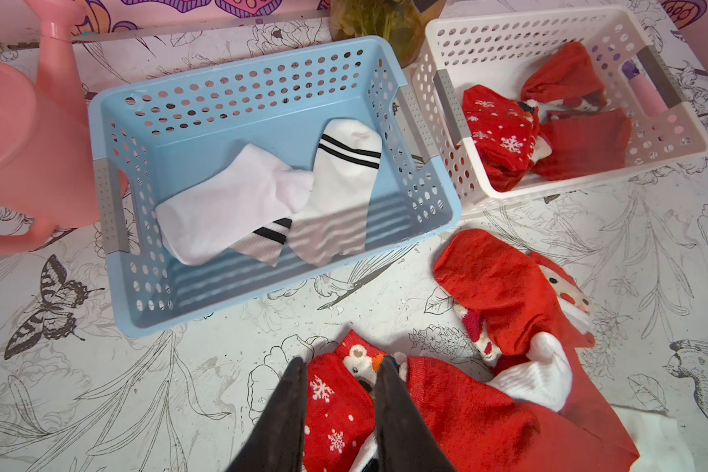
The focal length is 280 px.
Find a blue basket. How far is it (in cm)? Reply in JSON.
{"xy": [172, 127], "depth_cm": 31.9}
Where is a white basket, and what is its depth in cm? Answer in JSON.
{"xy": [489, 52], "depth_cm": 38.7}
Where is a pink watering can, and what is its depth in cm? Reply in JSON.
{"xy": [20, 127], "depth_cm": 20.5}
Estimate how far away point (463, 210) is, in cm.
33.5
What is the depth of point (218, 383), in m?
0.275
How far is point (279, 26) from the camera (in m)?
0.405
